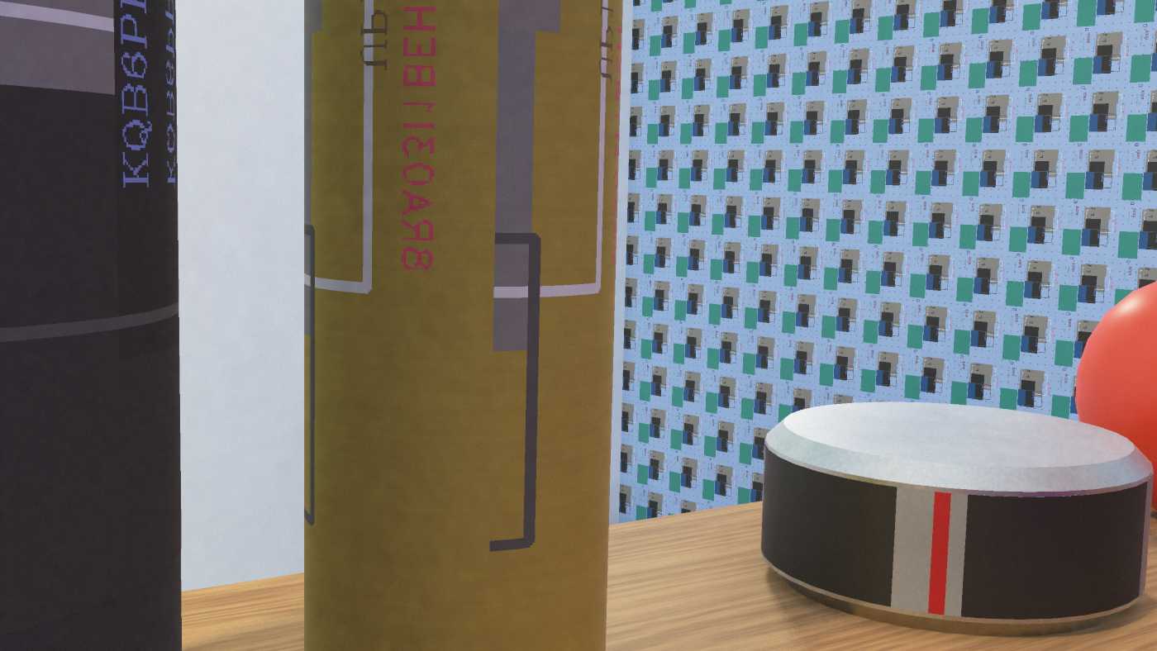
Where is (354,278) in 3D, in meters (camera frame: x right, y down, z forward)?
(-0.035, -0.007, 0.200)

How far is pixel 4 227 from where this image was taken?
13.4 cm

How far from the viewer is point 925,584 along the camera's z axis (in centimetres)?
25.9

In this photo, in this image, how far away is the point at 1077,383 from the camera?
37.0 centimetres

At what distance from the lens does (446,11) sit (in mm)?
191

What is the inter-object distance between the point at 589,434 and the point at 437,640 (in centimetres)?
4.1

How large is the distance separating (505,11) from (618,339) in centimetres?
464.2

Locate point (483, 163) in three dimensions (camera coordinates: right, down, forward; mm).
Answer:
(-14, -24, 194)

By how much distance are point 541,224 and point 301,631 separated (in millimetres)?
107

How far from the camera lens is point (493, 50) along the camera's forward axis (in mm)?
192

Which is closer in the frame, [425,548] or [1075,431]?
[425,548]

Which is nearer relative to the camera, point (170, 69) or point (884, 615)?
point (170, 69)

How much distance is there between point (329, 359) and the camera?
205mm

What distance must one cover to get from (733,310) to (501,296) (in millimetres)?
4316

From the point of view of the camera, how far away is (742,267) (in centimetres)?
443.8

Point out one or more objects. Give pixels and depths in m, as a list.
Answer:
- can (957, 516): 0.256 m

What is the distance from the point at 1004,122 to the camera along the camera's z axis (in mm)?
3738

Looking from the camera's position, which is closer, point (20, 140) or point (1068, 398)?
point (20, 140)
